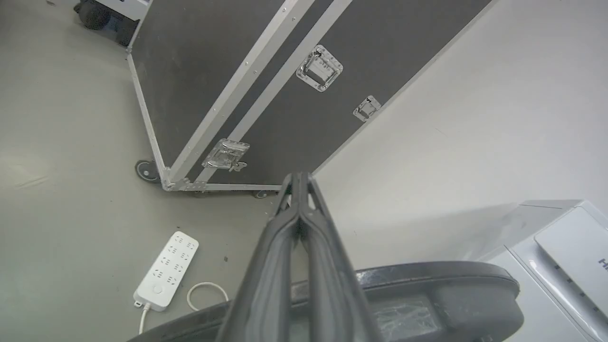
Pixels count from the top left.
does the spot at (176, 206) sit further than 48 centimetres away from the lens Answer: Yes.
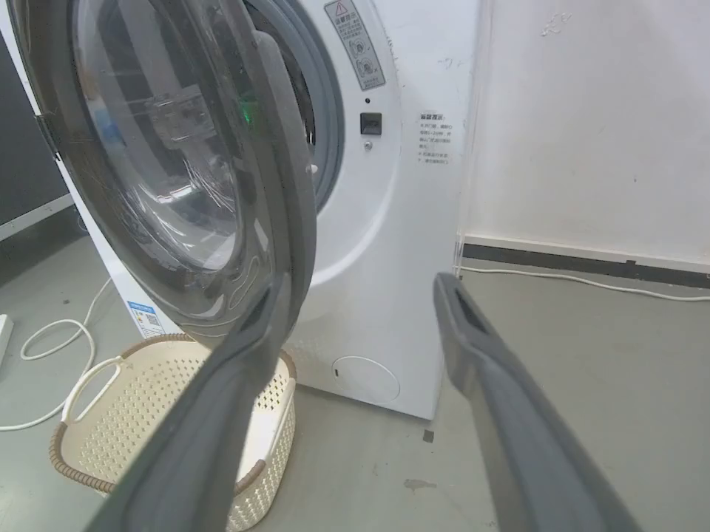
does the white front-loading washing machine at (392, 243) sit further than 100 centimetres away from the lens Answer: No.
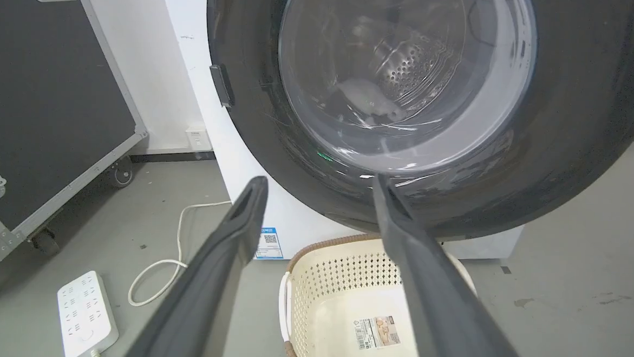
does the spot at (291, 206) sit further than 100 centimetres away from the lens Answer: No.
